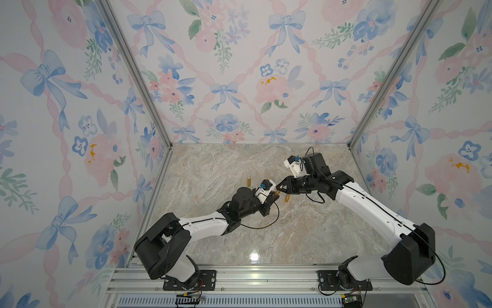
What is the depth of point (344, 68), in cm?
90.4
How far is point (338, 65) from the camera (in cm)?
89.1
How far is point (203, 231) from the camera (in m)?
0.528
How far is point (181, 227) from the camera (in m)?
0.478
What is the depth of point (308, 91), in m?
0.997
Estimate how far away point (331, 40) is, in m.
0.818
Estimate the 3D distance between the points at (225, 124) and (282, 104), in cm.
35.2
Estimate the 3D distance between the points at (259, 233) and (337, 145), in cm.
76.7
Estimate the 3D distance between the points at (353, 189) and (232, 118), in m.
0.780
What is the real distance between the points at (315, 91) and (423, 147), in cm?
52.4
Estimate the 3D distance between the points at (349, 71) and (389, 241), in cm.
79.0
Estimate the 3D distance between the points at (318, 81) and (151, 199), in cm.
106.3
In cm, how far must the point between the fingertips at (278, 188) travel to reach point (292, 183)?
10.6
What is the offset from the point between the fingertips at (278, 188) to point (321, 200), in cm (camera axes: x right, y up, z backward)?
13.3, -2.6, 12.7
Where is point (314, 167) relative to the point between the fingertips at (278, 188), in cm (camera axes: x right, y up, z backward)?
9.4, 8.9, 16.0
